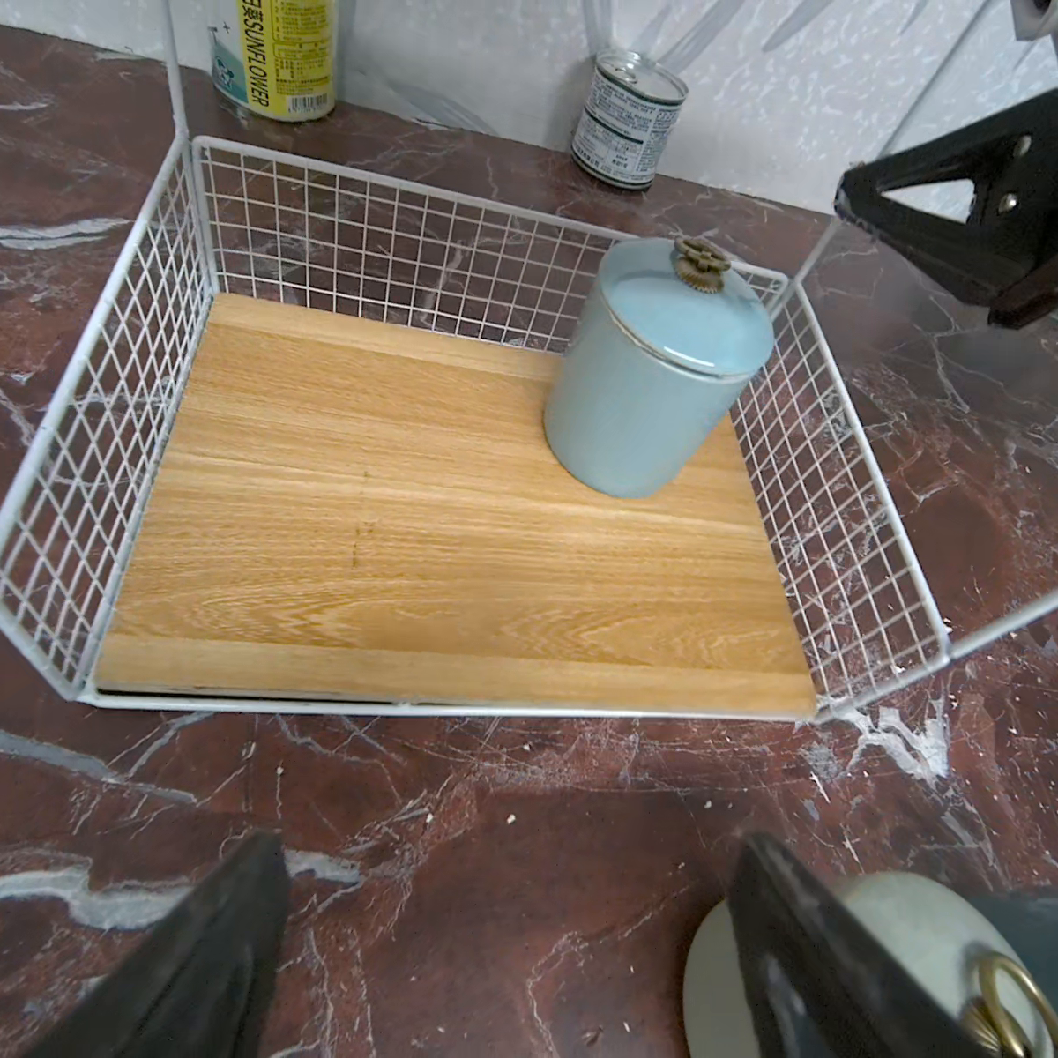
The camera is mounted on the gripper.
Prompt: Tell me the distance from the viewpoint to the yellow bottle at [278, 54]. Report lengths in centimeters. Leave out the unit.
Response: 37.5

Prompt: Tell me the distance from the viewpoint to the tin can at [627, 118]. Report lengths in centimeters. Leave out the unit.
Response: 44.3

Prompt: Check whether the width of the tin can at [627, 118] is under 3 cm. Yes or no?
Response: No.

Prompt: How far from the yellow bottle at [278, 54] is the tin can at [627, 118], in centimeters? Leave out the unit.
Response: 24.4

